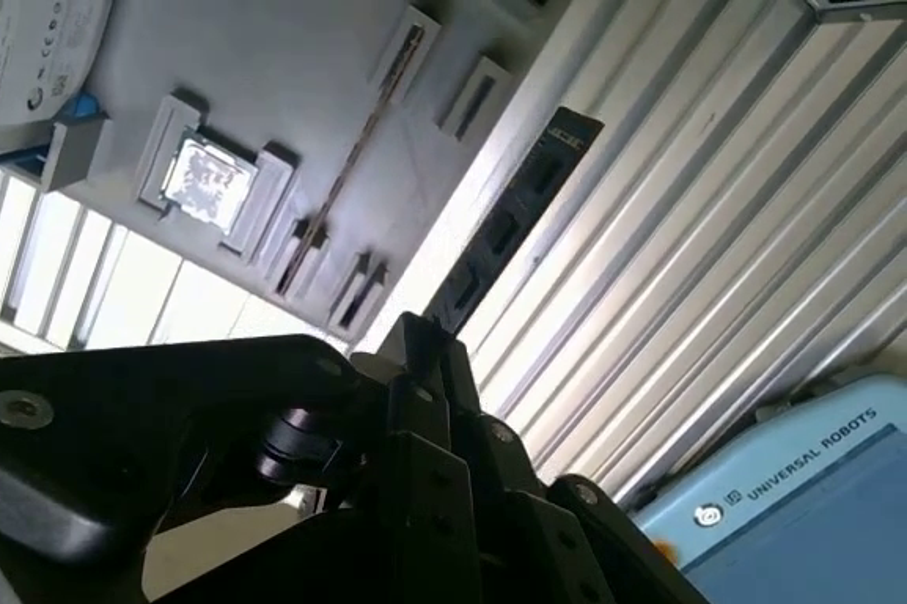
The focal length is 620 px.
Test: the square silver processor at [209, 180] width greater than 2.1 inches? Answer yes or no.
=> no
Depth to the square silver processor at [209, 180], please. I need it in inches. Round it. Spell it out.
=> twelve inches
